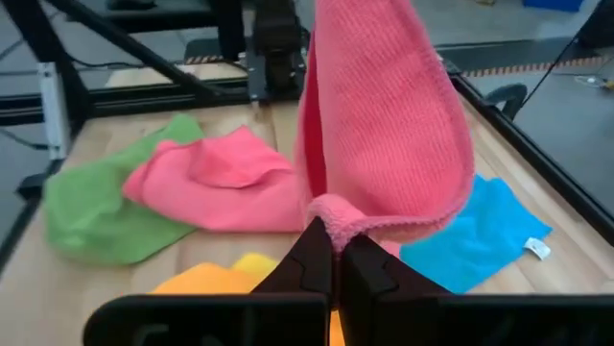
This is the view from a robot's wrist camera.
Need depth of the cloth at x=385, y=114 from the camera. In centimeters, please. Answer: Approx. 13.3 cm
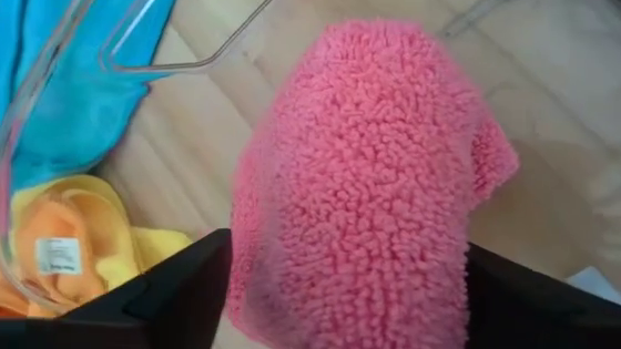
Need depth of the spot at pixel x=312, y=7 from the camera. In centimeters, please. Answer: Approx. 17.7 cm
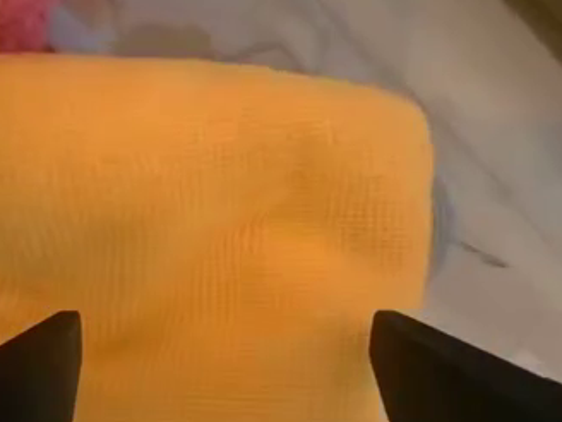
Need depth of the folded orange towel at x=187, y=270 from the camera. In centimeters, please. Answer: Approx. 12.5 cm
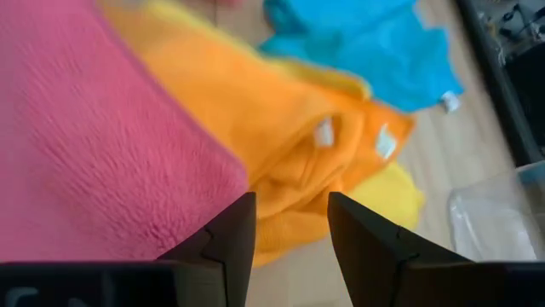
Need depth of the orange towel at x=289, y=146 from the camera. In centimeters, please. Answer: Approx. 18.1 cm
